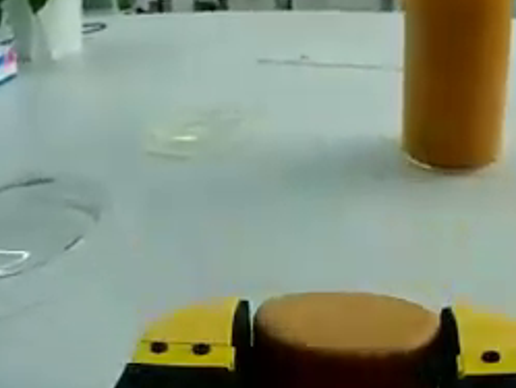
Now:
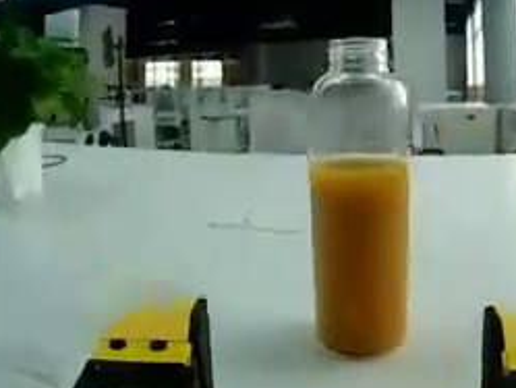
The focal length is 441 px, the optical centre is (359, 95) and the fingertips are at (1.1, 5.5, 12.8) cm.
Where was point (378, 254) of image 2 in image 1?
[480, 49]
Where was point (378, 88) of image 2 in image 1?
out of view
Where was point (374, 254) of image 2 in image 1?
[476, 48]
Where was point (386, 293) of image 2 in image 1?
[484, 103]
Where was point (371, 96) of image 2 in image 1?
out of view
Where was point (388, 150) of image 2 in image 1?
out of view
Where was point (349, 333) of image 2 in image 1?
[440, 143]
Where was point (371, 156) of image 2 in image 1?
out of view
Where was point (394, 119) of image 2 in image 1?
out of view
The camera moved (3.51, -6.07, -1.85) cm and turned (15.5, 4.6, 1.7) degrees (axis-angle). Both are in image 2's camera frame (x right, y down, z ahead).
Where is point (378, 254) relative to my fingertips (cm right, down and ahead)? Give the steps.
Match in image 1: (480, 49)
Lens distortion: too large to triangulate
Depth by eye ≈ 25.6 cm
Right of the camera ≈ 1.1 cm
Down from the camera ≈ 9.7 cm
Offset = (right, down, depth) - fingertips = (1.1, 9.7, 25.6) - (1.1, 5.5, 12.8) = (0.0, 4.2, 12.8) cm
Is that point where the fingertips would close? no
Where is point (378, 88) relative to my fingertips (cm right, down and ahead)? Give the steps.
Match in image 1: out of view, so can't triangulate
Depth by eye ≈ 26.2 cm
Right of the camera = (x - centre x) · depth / focal length = (378 - 359) · 26.2 / 441 = 1.1 cm
Down from the camera = (y - centre y) · depth / focal length = (88 - 95) · 26.2 / 441 = -0.4 cm
Offset = (right, down, depth) - fingertips = (1.1, -0.4, 26.2) - (1.1, 5.5, 12.8) = (0.0, -5.9, 13.4) cm
Is that point where the fingertips would close? no
